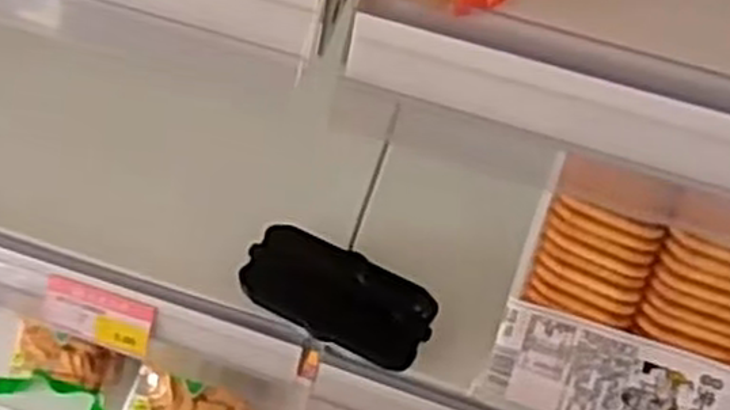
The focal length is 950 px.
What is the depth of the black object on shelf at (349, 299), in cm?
55.9
